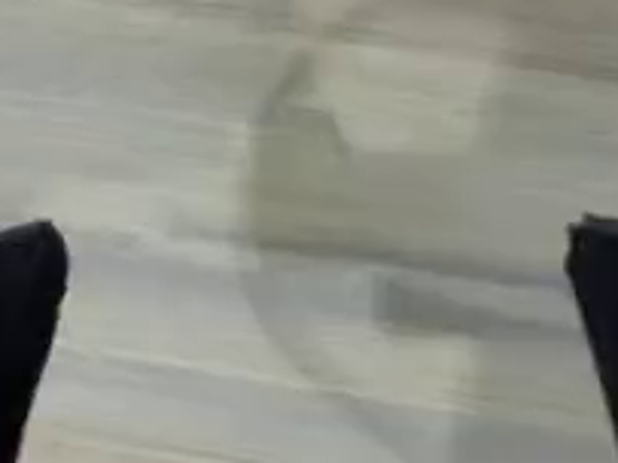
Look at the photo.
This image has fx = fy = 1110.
> how far is it the point at (x=540, y=269) to the point at (x=248, y=385)
(in cm) No need to be exact. Don't use digits.
thirteen centimetres
> Please tell me the depth of the point at (x=540, y=269) as seen from the camera. (in cm) No need to be exact. Don't use digits.
forty-six centimetres
> How distant is the point at (x=479, y=4) from the point at (x=248, y=150), in cm? No need to be exact. Don't use digits.
eleven centimetres
> Checking: how far is the point at (x=406, y=348) from my camera right now, in cm? No need to be exact. Don't use digits.
forty-seven centimetres
